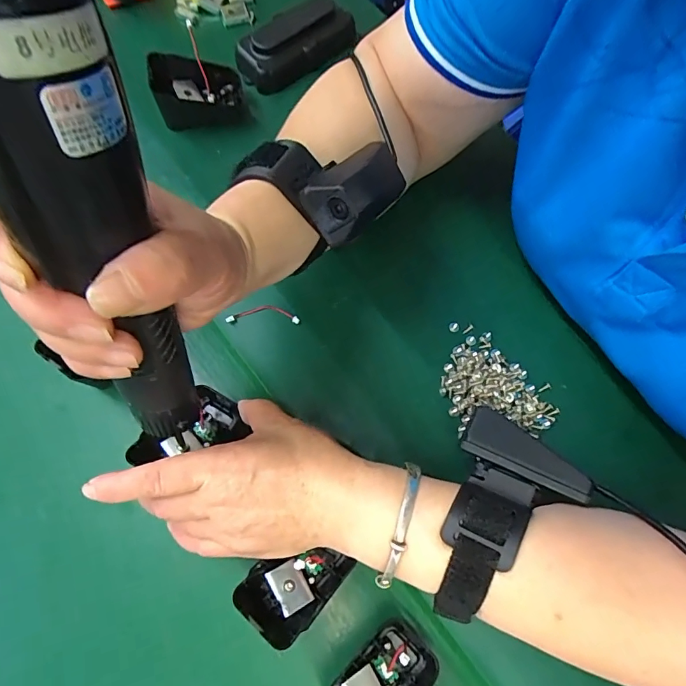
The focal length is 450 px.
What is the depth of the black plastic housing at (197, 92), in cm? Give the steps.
Edges: (152, 92), (243, 92)
Real size ~ 7.4 cm
Apparent size = 243 - 152 = 91 px
Depth = focal length * real size / apparent size = 450 * 7.4 / 91 = 36.6 cm
